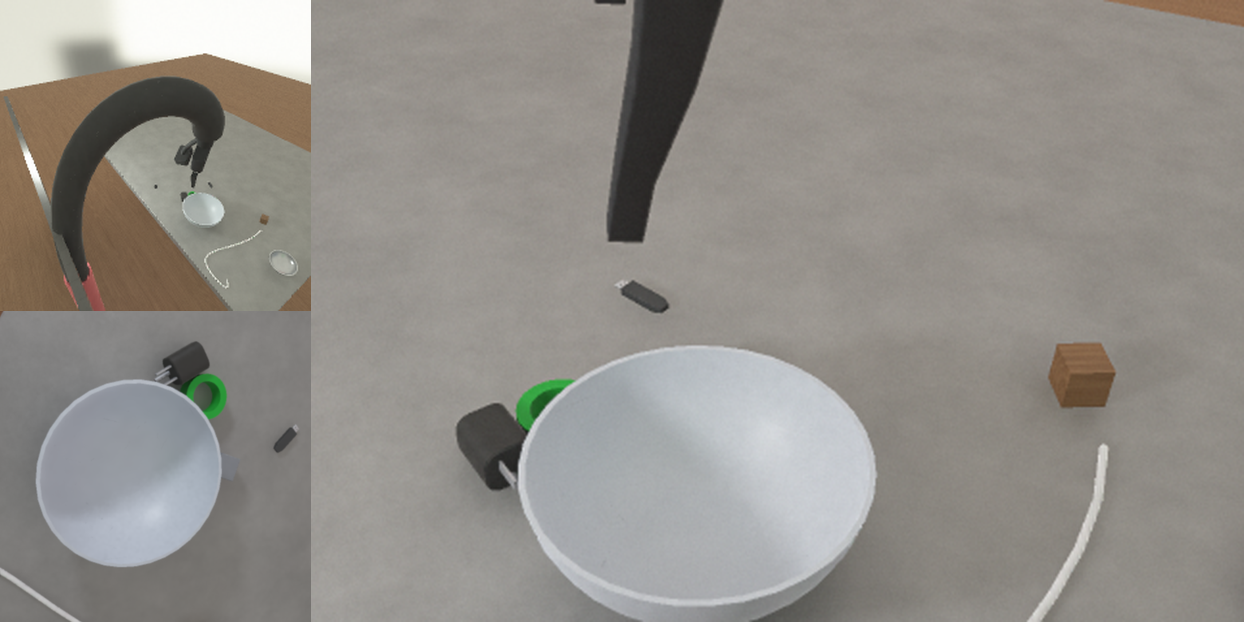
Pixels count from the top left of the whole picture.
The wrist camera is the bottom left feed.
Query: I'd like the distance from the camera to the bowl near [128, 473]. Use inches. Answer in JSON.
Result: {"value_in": 14.6}
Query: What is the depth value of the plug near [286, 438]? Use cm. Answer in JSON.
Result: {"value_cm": 42.7}
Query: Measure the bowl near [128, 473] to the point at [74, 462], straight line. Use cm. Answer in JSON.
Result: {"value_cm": 5.7}
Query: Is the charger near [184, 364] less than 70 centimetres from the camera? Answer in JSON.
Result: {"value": true}
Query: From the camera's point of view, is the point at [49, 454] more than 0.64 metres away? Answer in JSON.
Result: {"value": false}
